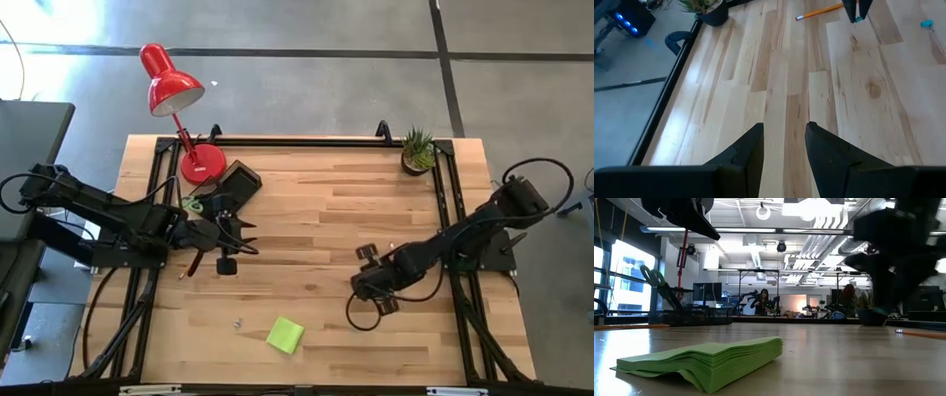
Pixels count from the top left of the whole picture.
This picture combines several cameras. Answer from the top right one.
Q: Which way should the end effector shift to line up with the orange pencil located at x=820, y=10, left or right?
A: Hmm, right.
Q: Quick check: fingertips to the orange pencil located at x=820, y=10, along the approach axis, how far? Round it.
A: 40 centimeters more.
